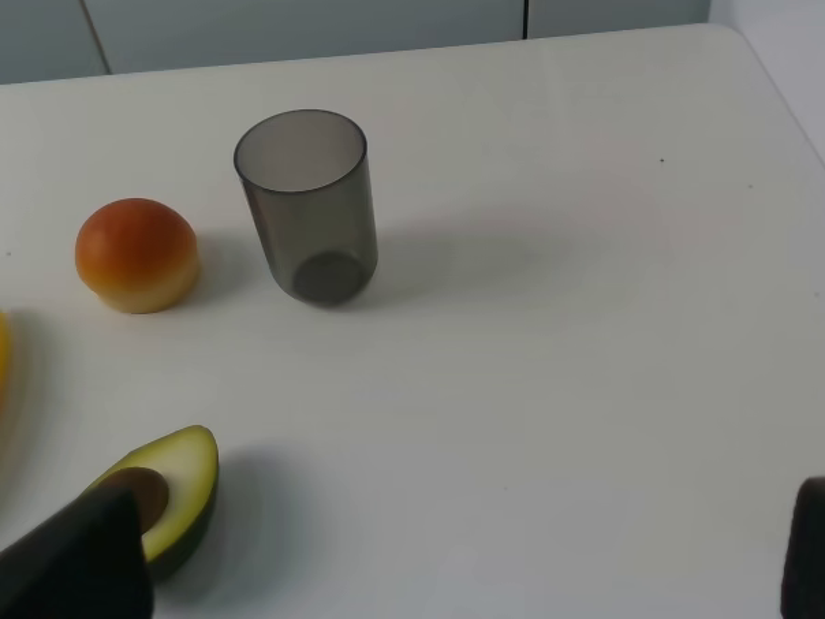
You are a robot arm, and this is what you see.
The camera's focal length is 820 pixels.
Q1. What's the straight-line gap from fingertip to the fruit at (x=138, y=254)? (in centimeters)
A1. 37.8 centimeters

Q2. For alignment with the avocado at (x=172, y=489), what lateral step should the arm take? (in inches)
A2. left by 4.8 inches

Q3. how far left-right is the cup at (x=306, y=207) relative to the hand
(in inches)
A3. left by 2.6 inches

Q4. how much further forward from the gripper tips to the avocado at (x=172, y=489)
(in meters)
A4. 0.211 meters

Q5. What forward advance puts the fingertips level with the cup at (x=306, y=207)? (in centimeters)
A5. 29.3 centimeters

